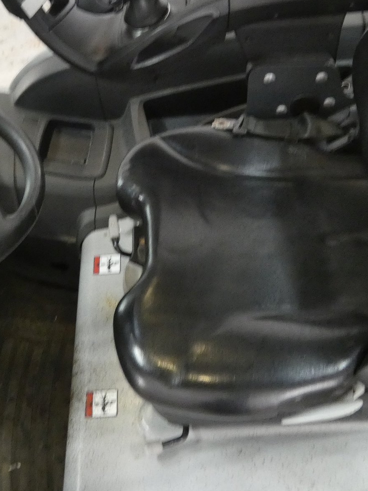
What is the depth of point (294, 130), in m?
0.973
